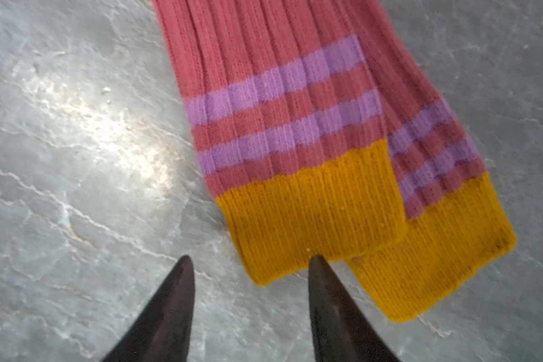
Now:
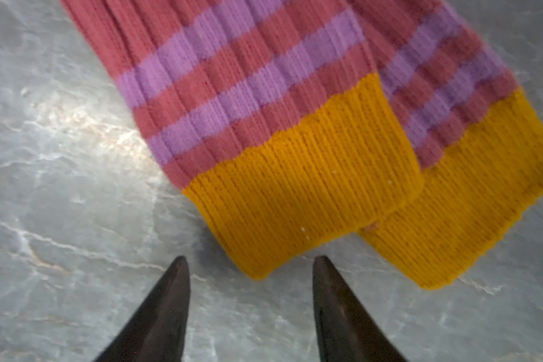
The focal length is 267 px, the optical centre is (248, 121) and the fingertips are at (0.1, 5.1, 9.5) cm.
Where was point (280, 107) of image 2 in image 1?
[311, 149]
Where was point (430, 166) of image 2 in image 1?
[412, 218]
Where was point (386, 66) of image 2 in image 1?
[392, 134]
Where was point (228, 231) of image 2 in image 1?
[246, 239]
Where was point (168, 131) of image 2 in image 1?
[217, 148]
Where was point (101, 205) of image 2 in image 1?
[141, 196]
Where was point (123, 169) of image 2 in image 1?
[167, 170]
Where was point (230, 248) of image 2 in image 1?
[244, 254]
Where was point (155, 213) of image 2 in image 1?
[184, 212]
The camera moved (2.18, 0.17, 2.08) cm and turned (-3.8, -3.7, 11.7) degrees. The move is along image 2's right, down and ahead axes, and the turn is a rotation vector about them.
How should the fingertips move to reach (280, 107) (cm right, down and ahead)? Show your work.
In image 1: (311, 149)
Lens distortion: small
Without the rotation = (311, 149) rotated by (3.8, 3.7, -11.7) degrees = (332, 116)
Parallax in x = 332 − 280 = 52 px
Pixels from centre = 332 − 248 = 84 px
Depth = (focal length × move right − pixels from centre × move ahead) ÷ parallax = (267 × 2.18 − 84 × 2.08) ÷ 52 = (582.06 − 174.72) ÷ 52 = 407.34 ÷ 52 = 7.8 cm
Right of the camera = (x − centre x) × depth ÷ focal length = (280 − 248) × 7.8 ÷ 267 = 0.9 cm
Down from the camera = (y − centre y) × depth ÷ focal length = (107 − 121) × 7.8 ÷ 267 = -0.4 cm
Offset = (right, down, depth) − fingertips = (0.9, -0.4, 7.8) − (0.1, 5.1, 9.5) = (0.8, -5.5, -1.7) cm
Between the fingers? no
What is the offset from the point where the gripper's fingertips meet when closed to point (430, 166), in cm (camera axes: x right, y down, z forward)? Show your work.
In image 1: (412, 218)
Lens distortion: small
Without the rotation = (412, 218) rotated by (3.8, 3.7, -11.7) degrees = (449, 165)
Parallax in x = 449 − 430 = 19 px
Pixels from centre = 449 − 248 = 201 px
Depth = (focal length × move right − pixels from centre × move ahead) ÷ parallax = (267 × 2.18 − 201 × 2.08) ÷ 19 = (582.06 − 418.08) ÷ 19 = 163.98 ÷ 19 = 8.6 cm
Right of the camera ≈ 5.9 cm
Down from the camera ≈ 1.3 cm
Offset = (right, down, depth) − fingertips = (5.9, 1.3, 8.6) − (0.1, 5.1, 9.5) = (5.8, -3.8, -0.9) cm
Between the fingers? no
